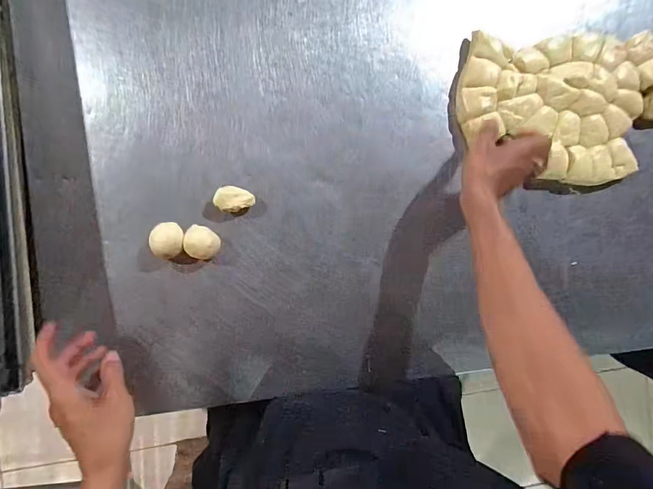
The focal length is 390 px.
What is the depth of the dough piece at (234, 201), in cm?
51.0
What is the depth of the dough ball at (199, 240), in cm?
50.2
